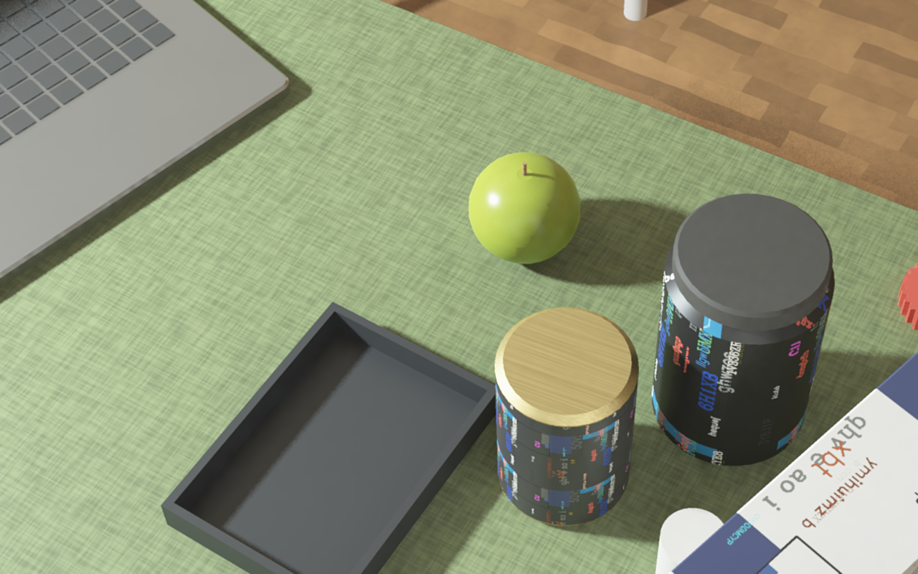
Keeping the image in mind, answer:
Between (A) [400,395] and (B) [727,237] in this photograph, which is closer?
(B) [727,237]

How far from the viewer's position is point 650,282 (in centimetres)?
105.5

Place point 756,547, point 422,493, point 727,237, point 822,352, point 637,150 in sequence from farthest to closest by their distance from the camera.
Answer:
point 637,150 → point 822,352 → point 422,493 → point 727,237 → point 756,547

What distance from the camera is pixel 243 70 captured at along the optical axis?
1157mm

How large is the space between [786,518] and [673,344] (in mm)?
302

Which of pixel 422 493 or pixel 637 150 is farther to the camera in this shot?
pixel 637 150

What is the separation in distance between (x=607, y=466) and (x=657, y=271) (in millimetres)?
185

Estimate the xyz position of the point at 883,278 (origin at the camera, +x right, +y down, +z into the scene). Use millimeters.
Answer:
(257, -5, 1051)

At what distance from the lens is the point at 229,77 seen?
3.786 ft

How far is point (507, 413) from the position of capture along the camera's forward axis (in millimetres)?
892

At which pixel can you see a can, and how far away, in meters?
(565,415), 0.870 meters

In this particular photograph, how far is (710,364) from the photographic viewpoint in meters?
0.899

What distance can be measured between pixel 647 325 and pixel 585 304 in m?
0.040

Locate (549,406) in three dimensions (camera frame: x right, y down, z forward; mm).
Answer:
(46, 60, 873)

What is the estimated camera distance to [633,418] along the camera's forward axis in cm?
91.3

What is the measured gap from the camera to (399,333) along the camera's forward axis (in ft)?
3.406

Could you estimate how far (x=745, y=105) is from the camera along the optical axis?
2.050 meters

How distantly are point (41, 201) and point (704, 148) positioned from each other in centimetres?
42.4
